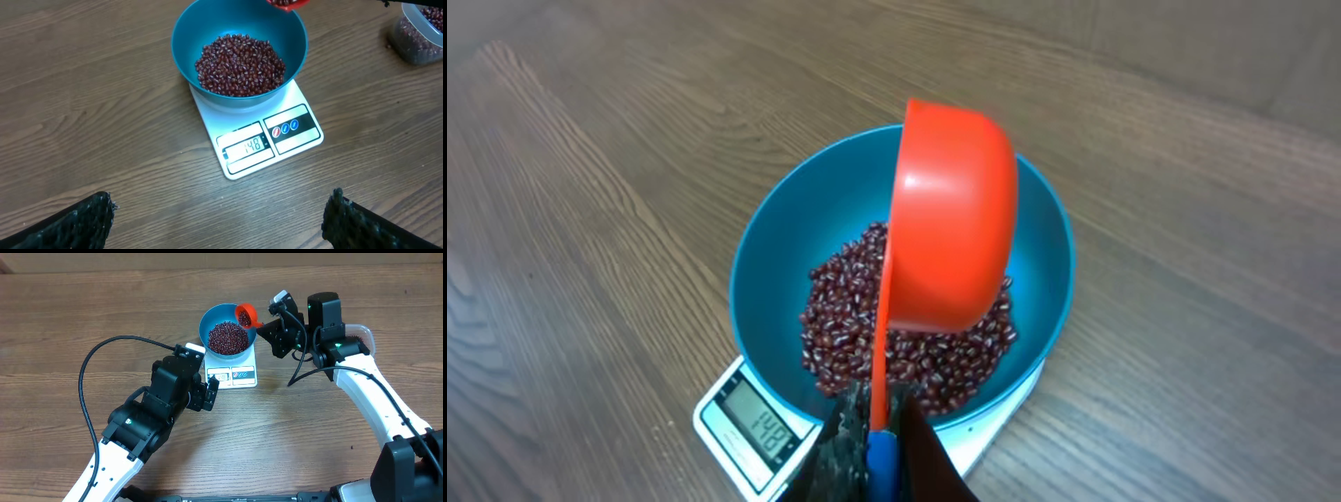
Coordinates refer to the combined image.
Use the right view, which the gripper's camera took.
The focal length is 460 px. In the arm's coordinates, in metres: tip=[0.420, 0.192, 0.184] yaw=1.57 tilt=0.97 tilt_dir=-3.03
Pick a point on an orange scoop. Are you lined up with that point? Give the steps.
Orange scoop: at (953, 232)
Spot straight below the gripper: (946, 479)
Gap right in the picture ≈ 0.017 m
Gap up in the picture ≈ 0.031 m
Picture right, in the arm's axes = (cos(yaw), sin(yaw)) = (cos(1.57), sin(1.57)) = (0.001, 1.000)
Picture up, in the arm's axes = (-sin(yaw), cos(yaw)) = (-1.000, 0.001)
Move = gap right * picture right + gap up * picture up = 0.017 * (0.001, 1.000) + 0.031 * (-1.000, 0.001) = (-0.031, 0.017) m
Goal = tip + move = (0.420, 0.192) + (-0.031, 0.017) = (0.389, 0.209) m
Distance to move = sqrt((-0.031)^2 + 0.017^2) = 0.035 m
Lined up (within 0.02 m)? 0.035 >= 0.02, so no
